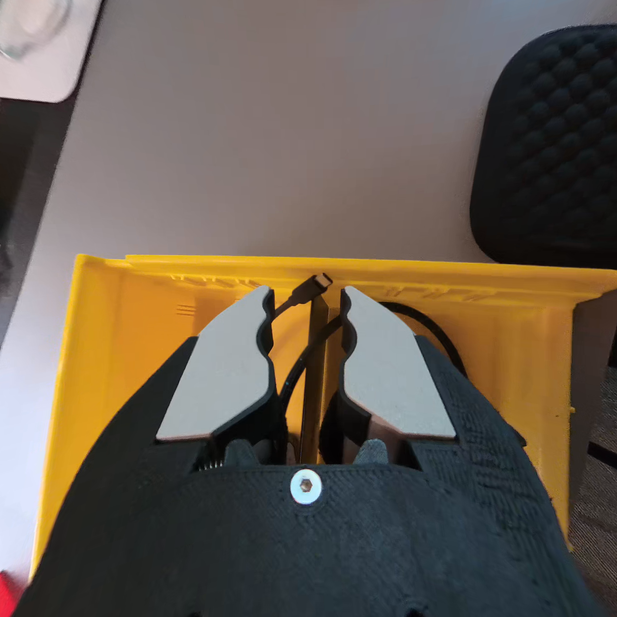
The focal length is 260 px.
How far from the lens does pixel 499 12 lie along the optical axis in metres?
0.219

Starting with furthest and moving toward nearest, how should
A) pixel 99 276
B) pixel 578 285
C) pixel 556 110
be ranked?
pixel 556 110 → pixel 99 276 → pixel 578 285

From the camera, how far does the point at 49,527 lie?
15.2 centimetres

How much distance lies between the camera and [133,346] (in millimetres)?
193

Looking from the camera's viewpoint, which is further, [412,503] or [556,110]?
[556,110]

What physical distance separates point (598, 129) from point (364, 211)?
167mm

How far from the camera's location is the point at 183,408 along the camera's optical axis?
0.224ft

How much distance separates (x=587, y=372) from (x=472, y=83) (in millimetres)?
248

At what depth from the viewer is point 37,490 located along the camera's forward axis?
0.280 metres

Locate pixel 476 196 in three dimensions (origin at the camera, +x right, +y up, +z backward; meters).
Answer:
(0.133, 0.089, -0.205)

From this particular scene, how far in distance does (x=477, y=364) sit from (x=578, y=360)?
0.225ft

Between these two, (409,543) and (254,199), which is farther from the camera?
(254,199)

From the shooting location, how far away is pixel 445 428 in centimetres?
6.3

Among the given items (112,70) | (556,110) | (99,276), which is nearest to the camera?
(99,276)

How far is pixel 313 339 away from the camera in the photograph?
151 mm

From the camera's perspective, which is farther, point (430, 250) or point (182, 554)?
point (430, 250)

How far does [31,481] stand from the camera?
0.282 metres

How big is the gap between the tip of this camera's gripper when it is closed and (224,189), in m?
0.182

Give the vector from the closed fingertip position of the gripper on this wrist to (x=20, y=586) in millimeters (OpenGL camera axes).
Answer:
(-307, -307, -133)

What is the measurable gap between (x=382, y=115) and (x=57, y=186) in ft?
1.217

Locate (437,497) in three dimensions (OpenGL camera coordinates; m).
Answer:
(0.024, -0.035, -0.048)

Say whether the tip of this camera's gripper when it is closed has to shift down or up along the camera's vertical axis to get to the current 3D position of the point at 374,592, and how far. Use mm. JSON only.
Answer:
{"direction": "down", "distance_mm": 51}

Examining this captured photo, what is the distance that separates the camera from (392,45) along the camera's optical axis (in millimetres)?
236

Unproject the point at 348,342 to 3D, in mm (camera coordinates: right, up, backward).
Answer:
(15, -13, -98)

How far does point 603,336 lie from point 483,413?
207 millimetres

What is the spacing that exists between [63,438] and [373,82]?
0.361 m

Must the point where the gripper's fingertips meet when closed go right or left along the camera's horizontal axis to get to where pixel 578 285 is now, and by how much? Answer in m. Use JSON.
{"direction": "right", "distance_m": 0.123}
